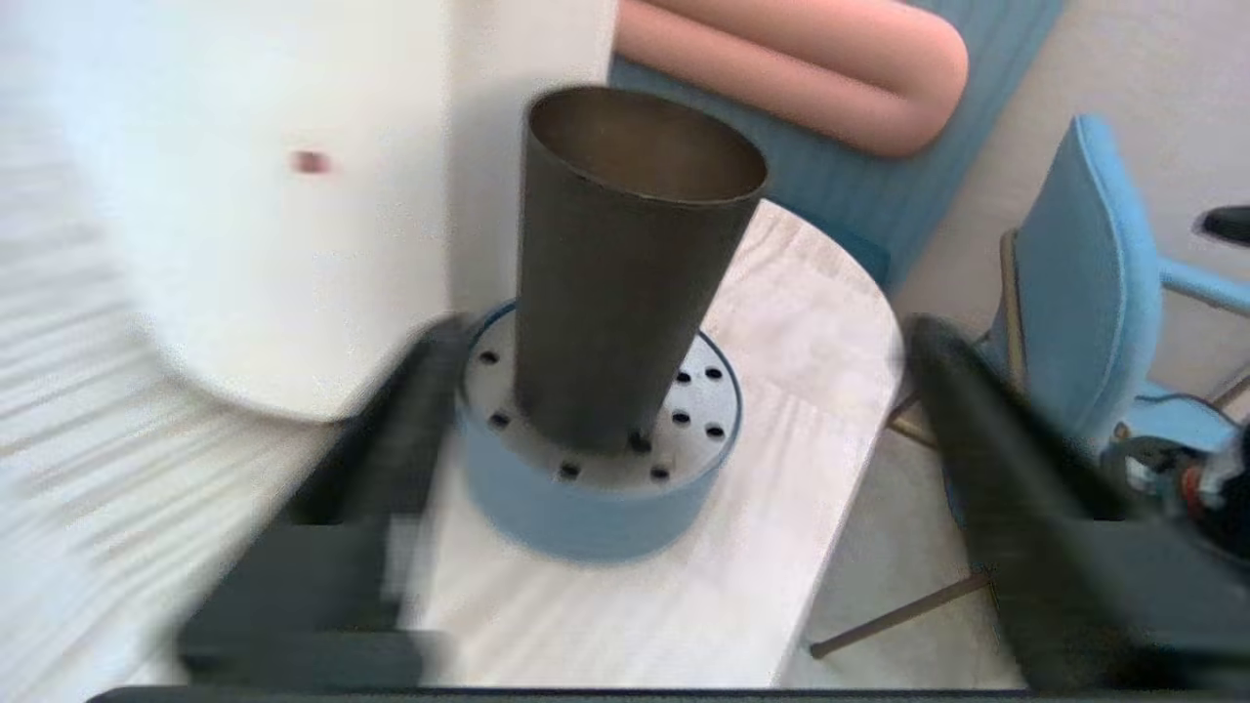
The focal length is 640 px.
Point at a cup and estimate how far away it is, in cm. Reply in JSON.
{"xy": [625, 272], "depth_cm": 19.0}
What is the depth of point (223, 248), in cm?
22.9
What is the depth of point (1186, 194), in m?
1.006
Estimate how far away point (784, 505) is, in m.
0.317
